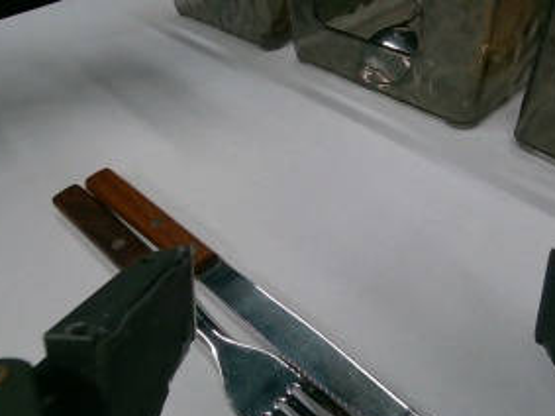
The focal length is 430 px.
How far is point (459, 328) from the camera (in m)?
0.152
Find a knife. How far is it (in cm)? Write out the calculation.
Pixel: (299, 342)
Opposite edges: (248, 323), (270, 295)
Span in the image = √((270 - 248)² + (323 - 295)²) = 36 px
True span ≈ 1.4 cm
Depth = focal length · true span / span in the image = 430 · 1.4 / 36 = 16.7 cm
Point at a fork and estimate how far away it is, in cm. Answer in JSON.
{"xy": [263, 387], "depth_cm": 14.5}
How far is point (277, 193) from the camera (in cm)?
21.4
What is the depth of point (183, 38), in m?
0.363
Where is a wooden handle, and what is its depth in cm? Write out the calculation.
Pixel: (79, 207)
Opposite edges: (89, 238), (110, 215)
Span in the image = √((110 - 89)² + (238 - 215)²) = 31 px
True span ≈ 1.4 cm
Depth = focal length · true span / span in the image = 430 · 1.4 / 31 = 19.4 cm
